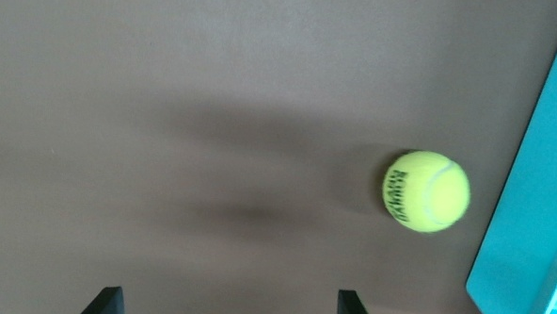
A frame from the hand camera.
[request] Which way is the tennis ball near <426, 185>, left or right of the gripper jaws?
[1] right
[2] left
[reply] [1]
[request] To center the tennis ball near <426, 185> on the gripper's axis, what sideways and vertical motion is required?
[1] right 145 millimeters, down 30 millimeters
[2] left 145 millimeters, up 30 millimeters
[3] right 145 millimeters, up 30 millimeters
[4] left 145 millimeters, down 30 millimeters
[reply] [3]
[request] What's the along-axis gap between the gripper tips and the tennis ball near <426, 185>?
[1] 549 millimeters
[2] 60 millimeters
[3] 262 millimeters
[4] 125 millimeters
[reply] [4]
